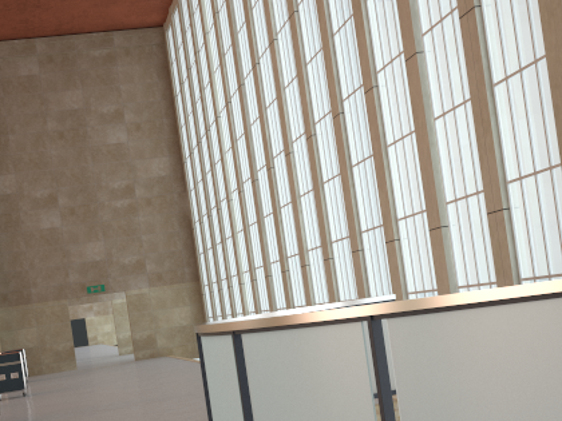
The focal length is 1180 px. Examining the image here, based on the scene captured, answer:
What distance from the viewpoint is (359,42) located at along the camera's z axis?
2770 cm

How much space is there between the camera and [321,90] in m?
32.3

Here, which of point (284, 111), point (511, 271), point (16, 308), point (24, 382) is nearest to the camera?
point (511, 271)

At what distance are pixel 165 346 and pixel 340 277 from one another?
3098 centimetres

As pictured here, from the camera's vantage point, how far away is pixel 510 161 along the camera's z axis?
20063 millimetres

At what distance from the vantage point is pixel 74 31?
205 feet

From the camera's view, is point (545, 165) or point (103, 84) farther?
point (103, 84)

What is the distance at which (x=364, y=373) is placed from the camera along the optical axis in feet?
30.0

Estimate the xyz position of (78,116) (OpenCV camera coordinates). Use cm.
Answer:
(-1055, -483, 6275)

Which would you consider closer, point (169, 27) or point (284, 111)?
point (284, 111)

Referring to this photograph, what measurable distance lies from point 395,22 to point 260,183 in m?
18.2

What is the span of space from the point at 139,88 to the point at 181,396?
3701 centimetres

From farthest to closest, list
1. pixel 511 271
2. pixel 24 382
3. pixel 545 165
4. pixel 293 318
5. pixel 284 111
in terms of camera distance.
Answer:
pixel 24 382
pixel 284 111
pixel 511 271
pixel 545 165
pixel 293 318

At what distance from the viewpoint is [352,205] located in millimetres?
30039

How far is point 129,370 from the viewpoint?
162 ft

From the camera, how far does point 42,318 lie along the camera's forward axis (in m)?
61.3

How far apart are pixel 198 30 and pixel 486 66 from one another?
33483 millimetres

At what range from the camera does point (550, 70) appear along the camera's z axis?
58.4ft

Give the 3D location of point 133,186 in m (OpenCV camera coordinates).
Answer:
(-7.76, -1.23, 62.89)

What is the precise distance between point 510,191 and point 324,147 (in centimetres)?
1296

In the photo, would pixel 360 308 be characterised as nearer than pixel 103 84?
Yes

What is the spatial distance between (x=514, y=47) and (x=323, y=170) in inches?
560

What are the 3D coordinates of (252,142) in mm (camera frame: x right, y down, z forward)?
(-1030, -2440, 43231)
